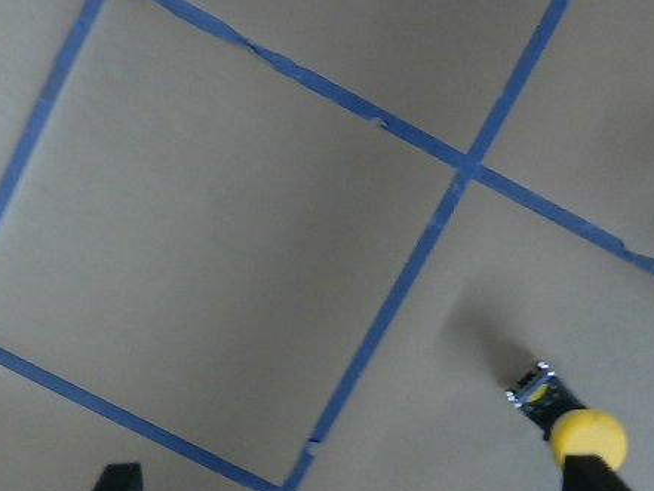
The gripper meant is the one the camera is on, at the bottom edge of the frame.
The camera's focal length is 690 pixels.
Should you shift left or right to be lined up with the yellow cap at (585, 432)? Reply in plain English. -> For alignment with the yellow cap at (585, 432), the direction of travel is right.
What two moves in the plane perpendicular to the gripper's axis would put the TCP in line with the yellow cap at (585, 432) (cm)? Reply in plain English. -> To center the yellow cap at (585, 432) on the tool axis, the gripper moves 13.6 cm to the right and 6.7 cm down.
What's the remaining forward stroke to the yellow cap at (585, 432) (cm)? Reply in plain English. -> The axial distance from the jaws to the yellow cap at (585, 432) is 19.0 cm.
